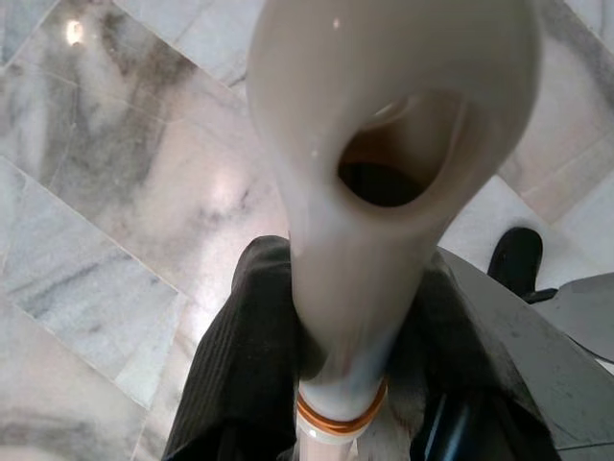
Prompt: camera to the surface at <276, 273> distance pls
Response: 7cm

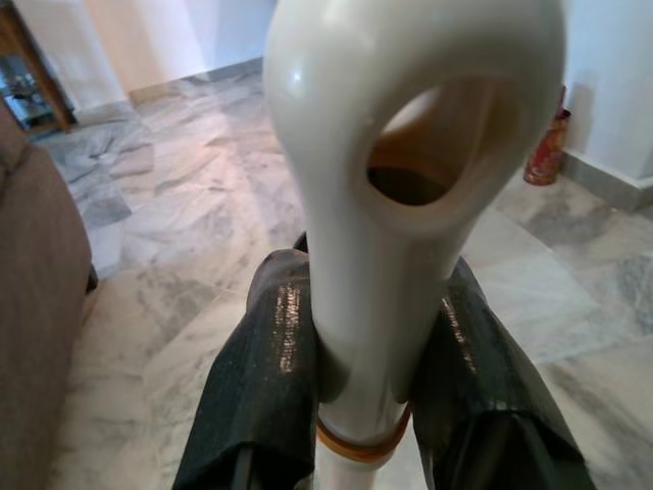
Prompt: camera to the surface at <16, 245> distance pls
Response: 86cm

